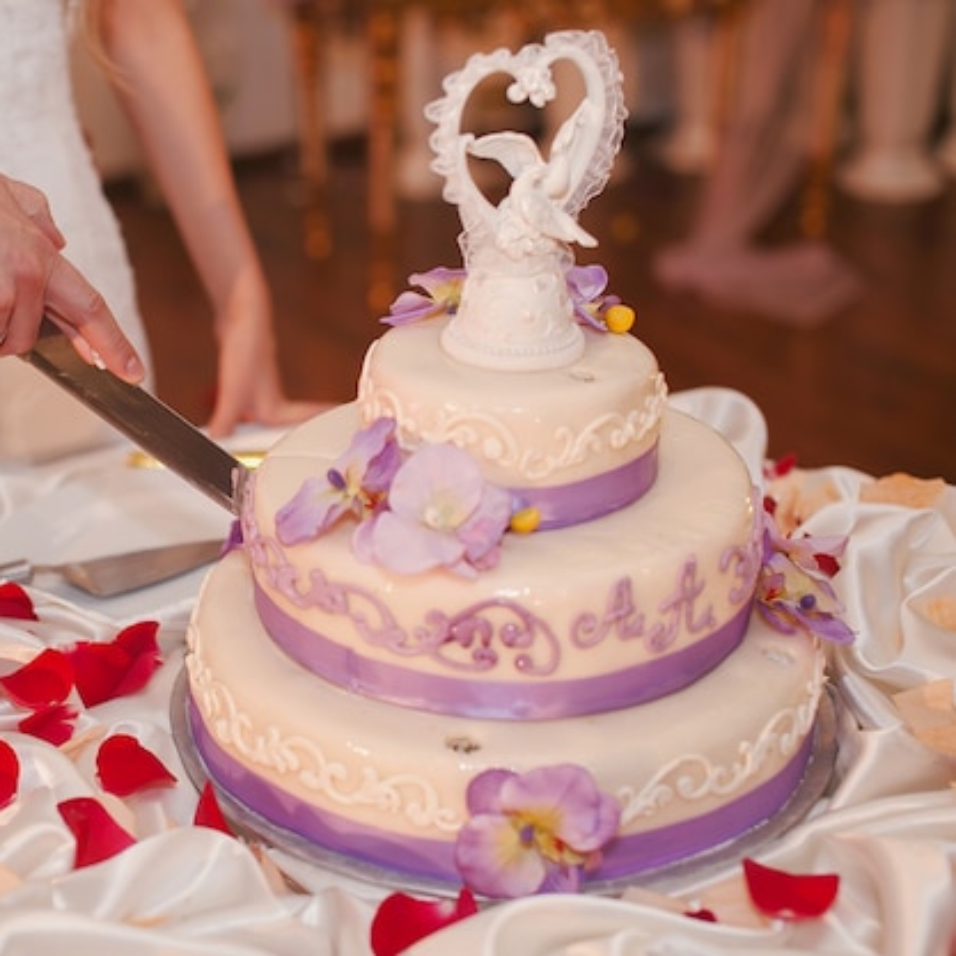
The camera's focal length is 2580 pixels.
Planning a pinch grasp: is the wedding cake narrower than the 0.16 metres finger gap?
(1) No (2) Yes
1
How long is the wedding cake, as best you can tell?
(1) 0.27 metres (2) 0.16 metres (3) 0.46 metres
3
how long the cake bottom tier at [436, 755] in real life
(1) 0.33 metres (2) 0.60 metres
1
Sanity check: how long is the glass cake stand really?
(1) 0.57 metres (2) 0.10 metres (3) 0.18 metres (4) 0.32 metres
4
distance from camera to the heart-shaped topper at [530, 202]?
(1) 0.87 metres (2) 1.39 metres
2
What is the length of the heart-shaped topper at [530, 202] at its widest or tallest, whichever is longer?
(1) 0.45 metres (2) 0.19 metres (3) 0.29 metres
2
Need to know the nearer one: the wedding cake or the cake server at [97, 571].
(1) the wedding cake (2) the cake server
1
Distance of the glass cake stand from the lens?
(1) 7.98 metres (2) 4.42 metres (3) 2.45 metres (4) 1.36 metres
4
